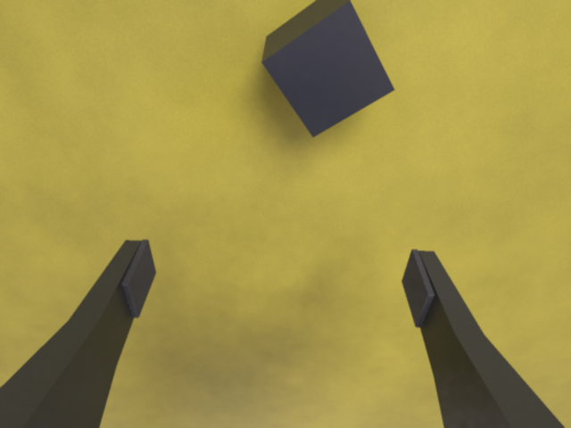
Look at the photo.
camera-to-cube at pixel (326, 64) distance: 112 mm.
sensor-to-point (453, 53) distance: 137 mm.
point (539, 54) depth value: 137 mm.
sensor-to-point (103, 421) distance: 325 mm.
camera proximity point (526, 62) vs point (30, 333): Point (526, 62).
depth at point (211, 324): 239 mm.
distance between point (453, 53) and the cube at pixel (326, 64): 56 mm.
